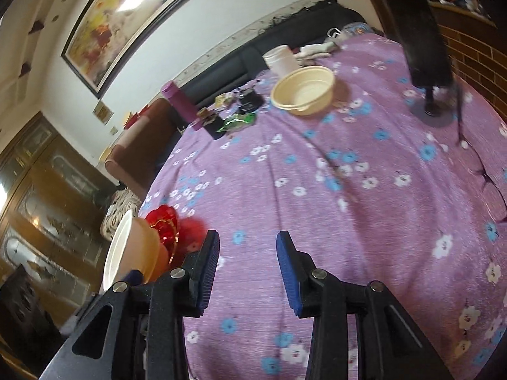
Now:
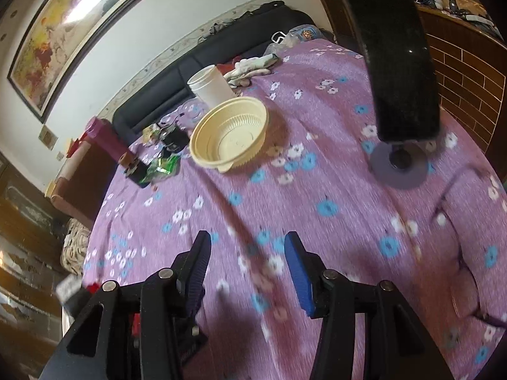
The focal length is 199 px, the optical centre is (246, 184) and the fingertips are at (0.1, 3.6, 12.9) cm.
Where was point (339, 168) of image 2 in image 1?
[389, 110]
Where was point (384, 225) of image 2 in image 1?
[422, 139]
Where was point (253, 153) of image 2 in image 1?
[322, 104]
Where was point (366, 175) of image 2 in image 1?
[408, 113]
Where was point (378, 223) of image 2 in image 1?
[417, 138]
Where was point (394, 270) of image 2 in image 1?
[434, 167]
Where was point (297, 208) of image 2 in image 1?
[359, 136]
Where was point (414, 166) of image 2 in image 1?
[442, 115]
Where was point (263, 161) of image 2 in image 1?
[331, 109]
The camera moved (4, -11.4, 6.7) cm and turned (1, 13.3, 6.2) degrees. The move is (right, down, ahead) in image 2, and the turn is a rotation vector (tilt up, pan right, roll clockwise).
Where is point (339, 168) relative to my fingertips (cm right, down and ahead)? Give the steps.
Match in image 1: (389, 110)
Lens distortion: too large to triangulate
Depth by eye ≈ 21.4 cm
Right of the camera ≈ 11.0 cm
Down from the camera ≈ -1.8 cm
Offset = (right, down, depth) − fingertips = (11.0, -1.8, 21.4) − (0.1, 3.6, 12.9) = (10.9, -5.4, 8.5) cm
If I closed now, would that point be between the fingertips? no
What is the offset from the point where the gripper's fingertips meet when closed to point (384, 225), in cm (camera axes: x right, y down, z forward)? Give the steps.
Match in image 1: (422, 139)
Lens distortion: too large to triangulate
Depth by eye ≈ 15.3 cm
Right of the camera ≈ 13.2 cm
Down from the camera ≈ 4.0 cm
Offset = (right, down, depth) − fingertips = (13.2, 4.0, 15.3) − (0.1, 3.6, 12.9) = (13.1, 0.4, 2.4) cm
If I closed now, would that point be between the fingertips? no
